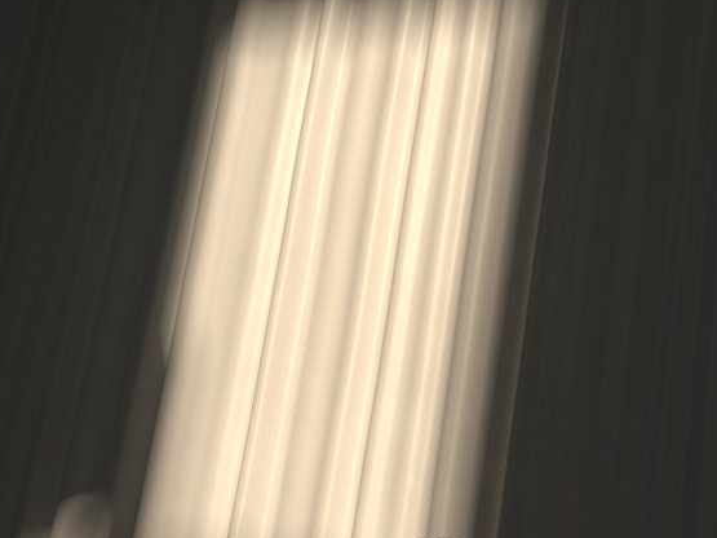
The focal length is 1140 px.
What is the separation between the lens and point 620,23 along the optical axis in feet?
17.9

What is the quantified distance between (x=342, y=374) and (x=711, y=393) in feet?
5.75

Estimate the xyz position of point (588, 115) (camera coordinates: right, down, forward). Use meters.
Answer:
(1.06, -0.70, 5.33)

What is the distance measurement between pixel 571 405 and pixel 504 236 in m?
0.91

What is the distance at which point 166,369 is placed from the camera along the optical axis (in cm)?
595

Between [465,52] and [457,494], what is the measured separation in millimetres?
2213

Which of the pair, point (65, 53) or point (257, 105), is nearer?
point (257, 105)

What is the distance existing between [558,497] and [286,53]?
2910 mm

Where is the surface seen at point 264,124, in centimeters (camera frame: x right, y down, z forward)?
(-50, -75, 628)

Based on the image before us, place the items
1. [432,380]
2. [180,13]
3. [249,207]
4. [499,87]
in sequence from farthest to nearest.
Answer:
1. [180,13]
2. [249,207]
3. [499,87]
4. [432,380]

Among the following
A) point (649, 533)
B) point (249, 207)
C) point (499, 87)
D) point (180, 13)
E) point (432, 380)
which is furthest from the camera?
point (180, 13)

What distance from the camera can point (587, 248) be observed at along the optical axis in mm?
5112

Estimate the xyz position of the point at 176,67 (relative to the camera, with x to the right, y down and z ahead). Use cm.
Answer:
(-102, -111, 671)

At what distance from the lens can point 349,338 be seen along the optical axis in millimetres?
5510

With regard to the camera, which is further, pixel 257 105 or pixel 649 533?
pixel 257 105

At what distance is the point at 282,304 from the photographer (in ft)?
18.8

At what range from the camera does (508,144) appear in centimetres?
550

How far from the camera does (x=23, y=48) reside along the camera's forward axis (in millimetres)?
7294

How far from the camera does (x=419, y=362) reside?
5.28 metres

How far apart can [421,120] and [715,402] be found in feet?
6.77

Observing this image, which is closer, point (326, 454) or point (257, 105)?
point (326, 454)

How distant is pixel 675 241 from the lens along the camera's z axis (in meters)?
4.89

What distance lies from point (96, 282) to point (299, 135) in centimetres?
143
